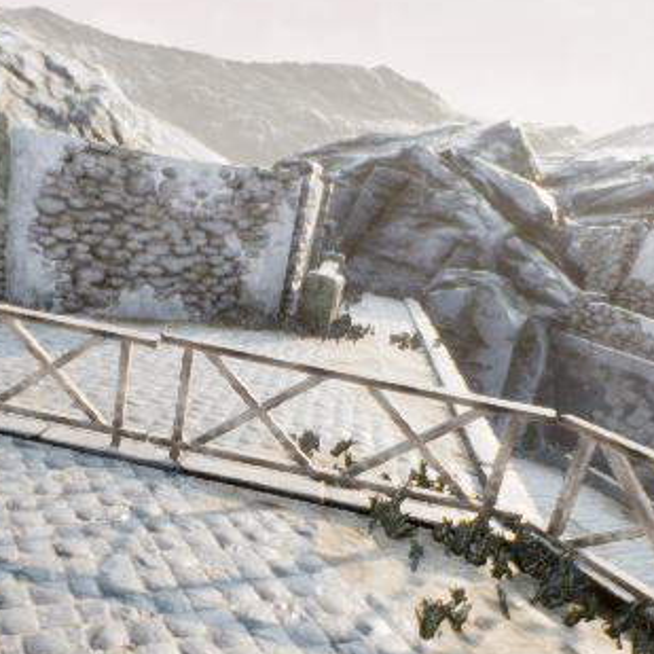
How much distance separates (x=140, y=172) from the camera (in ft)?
39.7

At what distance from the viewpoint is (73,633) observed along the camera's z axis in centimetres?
361

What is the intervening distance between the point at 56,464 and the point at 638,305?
712 inches

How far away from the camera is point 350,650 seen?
13.5 feet

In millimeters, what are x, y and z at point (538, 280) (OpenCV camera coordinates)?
(5969, -1189, 21757)

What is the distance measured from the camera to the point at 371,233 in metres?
23.9

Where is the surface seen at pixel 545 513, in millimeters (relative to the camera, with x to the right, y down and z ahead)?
(4786, 4279, 15939)

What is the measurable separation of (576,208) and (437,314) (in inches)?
498

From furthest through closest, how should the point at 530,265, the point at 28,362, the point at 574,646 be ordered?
1. the point at 530,265
2. the point at 28,362
3. the point at 574,646

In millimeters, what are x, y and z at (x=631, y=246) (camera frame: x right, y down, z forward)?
(8023, -1982, 20781)

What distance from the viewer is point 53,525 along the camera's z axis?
4738 millimetres

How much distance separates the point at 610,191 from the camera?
100 ft

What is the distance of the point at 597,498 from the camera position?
17623 millimetres

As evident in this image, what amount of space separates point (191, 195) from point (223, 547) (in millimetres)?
8904

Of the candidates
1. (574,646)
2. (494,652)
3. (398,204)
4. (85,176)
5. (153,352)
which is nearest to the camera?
(494,652)

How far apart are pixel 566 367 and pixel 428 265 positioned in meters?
4.88

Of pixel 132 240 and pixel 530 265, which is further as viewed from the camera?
pixel 530 265

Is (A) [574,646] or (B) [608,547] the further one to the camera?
(B) [608,547]

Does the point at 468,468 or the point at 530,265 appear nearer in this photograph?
the point at 468,468

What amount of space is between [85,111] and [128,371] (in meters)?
14.7

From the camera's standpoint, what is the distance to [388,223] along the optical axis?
23.6m

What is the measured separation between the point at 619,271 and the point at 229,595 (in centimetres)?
1886

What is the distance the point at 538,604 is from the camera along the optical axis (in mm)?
5237
